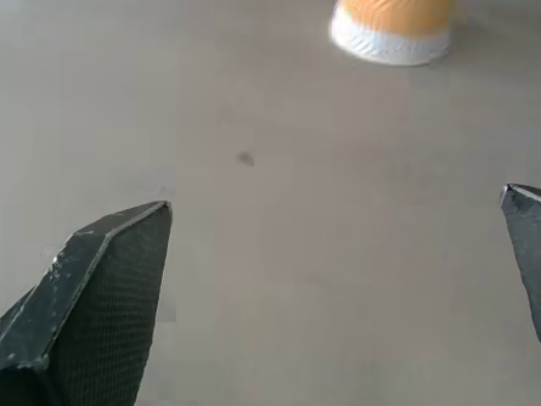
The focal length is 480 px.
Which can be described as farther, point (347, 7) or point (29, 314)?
point (347, 7)

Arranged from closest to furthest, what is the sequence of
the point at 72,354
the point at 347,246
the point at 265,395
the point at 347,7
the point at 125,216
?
the point at 72,354
the point at 125,216
the point at 265,395
the point at 347,246
the point at 347,7

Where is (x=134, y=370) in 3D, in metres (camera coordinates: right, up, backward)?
(-0.022, -0.027, -0.080)

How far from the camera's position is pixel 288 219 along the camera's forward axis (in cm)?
18.0

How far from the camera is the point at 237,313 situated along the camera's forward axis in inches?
5.96

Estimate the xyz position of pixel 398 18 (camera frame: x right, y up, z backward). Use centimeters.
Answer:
(7.1, 10.2, -26.0)

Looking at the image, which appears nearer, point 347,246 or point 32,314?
point 32,314

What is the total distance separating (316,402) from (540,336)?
0.226 ft

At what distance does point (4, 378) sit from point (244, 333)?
9.4 centimetres

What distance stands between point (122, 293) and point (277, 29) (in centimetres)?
23.1

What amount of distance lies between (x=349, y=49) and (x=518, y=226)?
0.198 metres

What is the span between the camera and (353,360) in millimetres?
143

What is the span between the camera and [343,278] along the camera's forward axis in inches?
6.41

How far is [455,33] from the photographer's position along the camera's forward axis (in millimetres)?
284

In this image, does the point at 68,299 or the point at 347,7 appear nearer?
the point at 68,299

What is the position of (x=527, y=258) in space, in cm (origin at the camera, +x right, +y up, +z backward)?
(4.8, -1.0, -8.7)

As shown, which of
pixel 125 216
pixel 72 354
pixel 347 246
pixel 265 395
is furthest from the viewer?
pixel 347 246

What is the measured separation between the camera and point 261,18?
284 millimetres

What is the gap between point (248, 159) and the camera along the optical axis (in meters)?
0.201

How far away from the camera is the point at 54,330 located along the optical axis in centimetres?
6.1

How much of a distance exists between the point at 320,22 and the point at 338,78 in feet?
0.189

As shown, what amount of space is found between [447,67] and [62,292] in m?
0.246

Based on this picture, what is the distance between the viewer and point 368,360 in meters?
0.143
